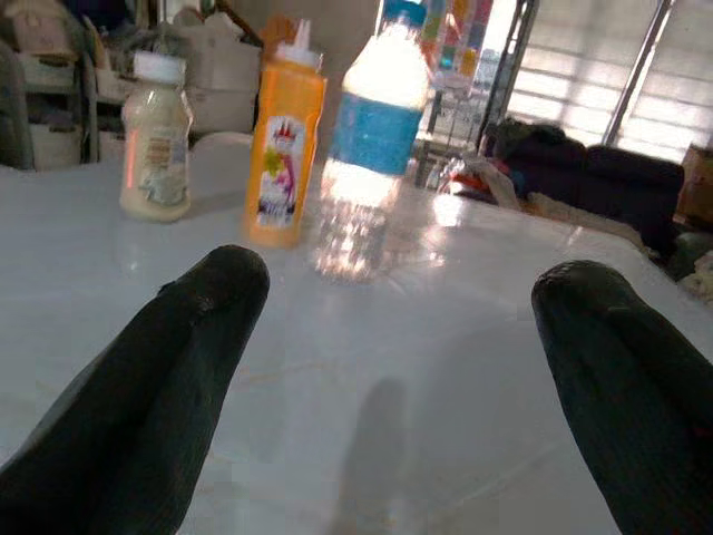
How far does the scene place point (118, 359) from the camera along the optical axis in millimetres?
61

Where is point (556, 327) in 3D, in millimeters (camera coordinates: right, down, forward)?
(40, 13, 91)

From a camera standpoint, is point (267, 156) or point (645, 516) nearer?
point (645, 516)

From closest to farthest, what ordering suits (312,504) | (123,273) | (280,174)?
(312,504) → (123,273) → (280,174)

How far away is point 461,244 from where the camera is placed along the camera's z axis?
53.8cm

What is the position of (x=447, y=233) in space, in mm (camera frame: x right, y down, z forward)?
(115, -38, 572)

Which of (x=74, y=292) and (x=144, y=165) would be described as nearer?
(x=74, y=292)

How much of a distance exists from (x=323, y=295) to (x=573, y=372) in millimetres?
248

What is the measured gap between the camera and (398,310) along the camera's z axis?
0.330 metres

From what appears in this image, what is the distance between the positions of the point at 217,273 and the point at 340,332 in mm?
202

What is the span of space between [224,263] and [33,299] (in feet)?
0.704

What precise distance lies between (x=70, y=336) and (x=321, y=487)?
14.7 cm

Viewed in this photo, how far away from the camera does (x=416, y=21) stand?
0.993 ft

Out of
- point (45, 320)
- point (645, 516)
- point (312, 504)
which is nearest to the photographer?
point (645, 516)

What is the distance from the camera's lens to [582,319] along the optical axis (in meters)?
0.082

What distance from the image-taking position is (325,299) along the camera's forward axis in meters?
0.321

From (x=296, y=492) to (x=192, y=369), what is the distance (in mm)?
124

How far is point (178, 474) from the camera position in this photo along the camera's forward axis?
6.7cm

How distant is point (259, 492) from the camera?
166 mm

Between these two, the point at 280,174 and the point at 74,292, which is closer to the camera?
the point at 74,292

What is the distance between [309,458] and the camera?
186mm

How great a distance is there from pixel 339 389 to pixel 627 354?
176 mm

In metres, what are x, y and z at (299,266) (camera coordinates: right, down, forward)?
(-0.046, 0.003, 0.359)
